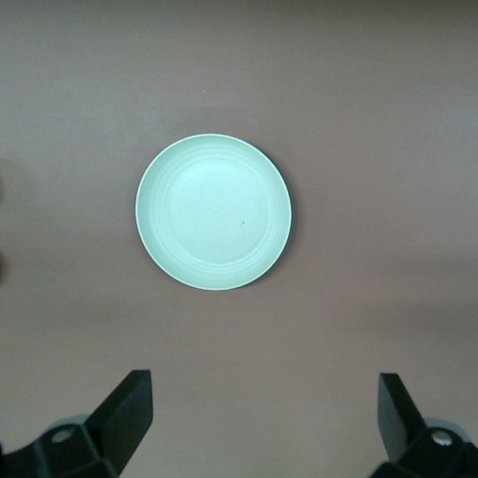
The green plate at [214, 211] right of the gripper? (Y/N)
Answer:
N
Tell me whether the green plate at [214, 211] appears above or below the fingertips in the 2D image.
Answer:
above
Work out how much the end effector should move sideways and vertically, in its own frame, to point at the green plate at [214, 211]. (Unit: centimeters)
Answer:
10.4 left, then 5.5 up
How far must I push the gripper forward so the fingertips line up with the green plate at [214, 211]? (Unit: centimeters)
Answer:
41.9
